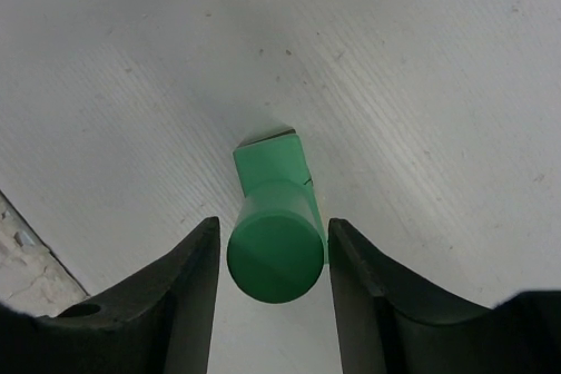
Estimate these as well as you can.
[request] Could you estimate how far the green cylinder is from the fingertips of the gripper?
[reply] 2.4 cm
